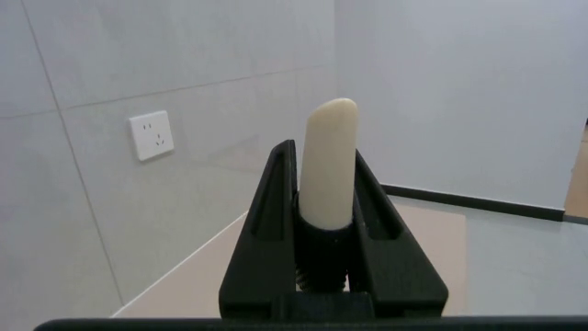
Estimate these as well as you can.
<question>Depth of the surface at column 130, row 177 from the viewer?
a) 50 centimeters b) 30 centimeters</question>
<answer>a)</answer>
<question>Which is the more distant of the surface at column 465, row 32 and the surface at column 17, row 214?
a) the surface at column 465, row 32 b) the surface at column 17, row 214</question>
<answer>a)</answer>
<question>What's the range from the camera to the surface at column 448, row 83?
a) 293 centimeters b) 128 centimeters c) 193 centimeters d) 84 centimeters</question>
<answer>b)</answer>
